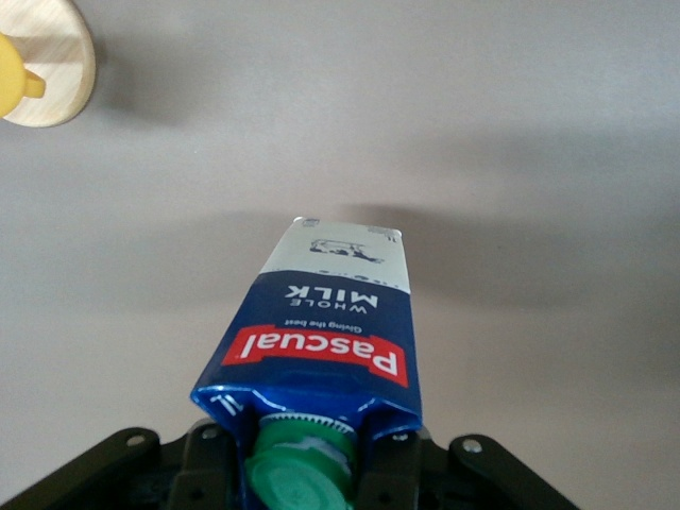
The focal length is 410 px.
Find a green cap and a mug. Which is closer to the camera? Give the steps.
Green cap: pixel (299, 468), depth ~ 10.5 cm
Mug: pixel (19, 84), depth ~ 27.0 cm
Comparison: 10.5 < 27.0
Closer to the camera: green cap
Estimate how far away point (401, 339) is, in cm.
13.3
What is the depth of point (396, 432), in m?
0.11
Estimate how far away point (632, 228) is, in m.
0.38
